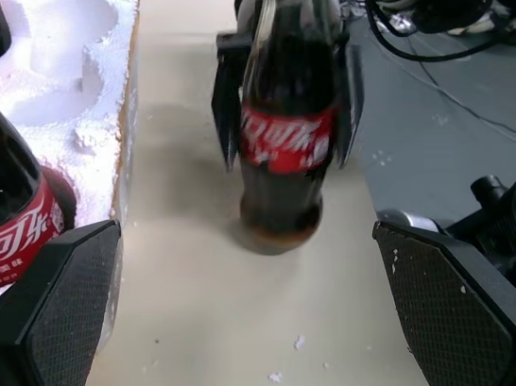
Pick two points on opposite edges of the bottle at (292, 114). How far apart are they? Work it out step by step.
Physical span ≈ 4.7 cm
Edges: (242, 111), (336, 117)
Apparent span = √((336 - 242)² + (117 - 111)²) = 94 px
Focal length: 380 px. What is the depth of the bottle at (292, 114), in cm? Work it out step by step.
Depth = focal length · physical span / apparent span = 380 · 4.7 / 94 = 19.0 cm
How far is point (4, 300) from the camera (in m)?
0.06
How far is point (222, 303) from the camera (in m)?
0.23
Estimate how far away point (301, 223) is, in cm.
23.4
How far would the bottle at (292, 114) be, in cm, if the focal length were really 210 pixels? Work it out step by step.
Depth = focal length · physical span / apparent span = 210 · 4.7 / 94 = 10.5 cm
